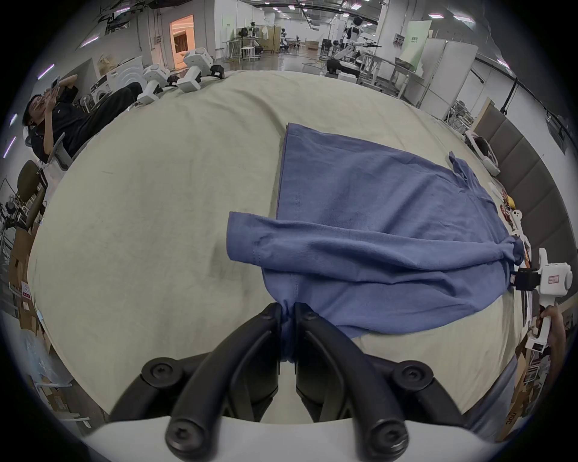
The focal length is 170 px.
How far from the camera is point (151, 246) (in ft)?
0.493

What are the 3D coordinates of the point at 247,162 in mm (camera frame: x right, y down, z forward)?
(-56, -95, 217)

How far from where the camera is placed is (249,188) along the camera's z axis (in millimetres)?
195

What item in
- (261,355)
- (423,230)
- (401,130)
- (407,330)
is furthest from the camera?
(401,130)

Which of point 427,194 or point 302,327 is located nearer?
point 302,327

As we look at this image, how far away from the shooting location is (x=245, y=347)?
62 millimetres

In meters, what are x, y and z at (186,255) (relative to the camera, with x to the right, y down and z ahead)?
(-0.103, 0.024, 0.151)

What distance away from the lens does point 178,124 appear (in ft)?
0.900

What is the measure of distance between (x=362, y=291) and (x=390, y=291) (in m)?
0.035

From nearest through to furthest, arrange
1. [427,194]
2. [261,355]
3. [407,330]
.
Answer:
[261,355] → [407,330] → [427,194]

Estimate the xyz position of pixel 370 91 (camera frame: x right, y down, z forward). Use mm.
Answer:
(357, -619, 527)

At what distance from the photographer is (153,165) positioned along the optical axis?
0.210 metres

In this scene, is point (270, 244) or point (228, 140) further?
point (228, 140)

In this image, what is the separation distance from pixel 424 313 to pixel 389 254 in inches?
3.86

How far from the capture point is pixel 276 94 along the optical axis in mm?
364

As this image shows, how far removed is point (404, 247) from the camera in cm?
15.9

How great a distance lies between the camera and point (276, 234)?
0.146 metres

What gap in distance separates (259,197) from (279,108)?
0.266m

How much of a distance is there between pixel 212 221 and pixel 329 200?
0.131m

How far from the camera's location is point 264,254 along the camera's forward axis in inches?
5.29

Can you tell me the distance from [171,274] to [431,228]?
12.91 inches

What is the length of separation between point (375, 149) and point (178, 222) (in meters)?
0.325

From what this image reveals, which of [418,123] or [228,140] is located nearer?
[228,140]
